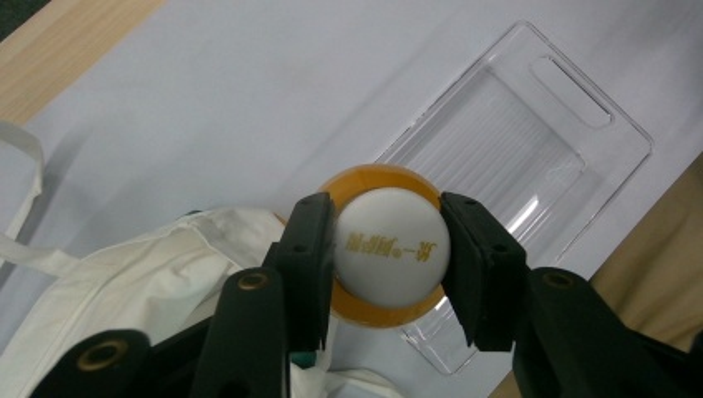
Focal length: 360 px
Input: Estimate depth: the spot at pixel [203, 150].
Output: 34.6 cm, roughly.
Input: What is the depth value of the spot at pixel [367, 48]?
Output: Approximately 36.2 cm.
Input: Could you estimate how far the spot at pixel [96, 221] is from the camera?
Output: Maybe 33.5 cm.
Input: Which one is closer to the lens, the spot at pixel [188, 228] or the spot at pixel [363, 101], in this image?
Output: The spot at pixel [188, 228], it seems.
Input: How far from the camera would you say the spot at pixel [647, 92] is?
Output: It's roughly 37.6 cm from the lens.
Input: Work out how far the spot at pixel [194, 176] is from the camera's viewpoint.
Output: 34.4 cm.
